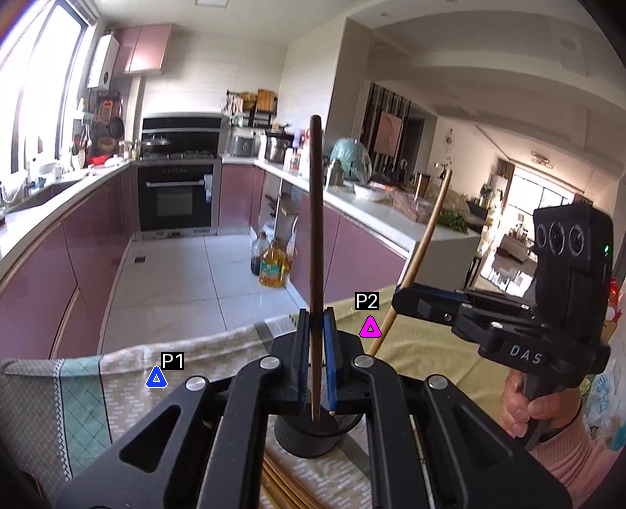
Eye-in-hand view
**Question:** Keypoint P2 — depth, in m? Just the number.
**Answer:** 0.46

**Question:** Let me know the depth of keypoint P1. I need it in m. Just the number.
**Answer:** 0.26

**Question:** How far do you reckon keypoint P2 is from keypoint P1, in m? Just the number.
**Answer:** 0.39

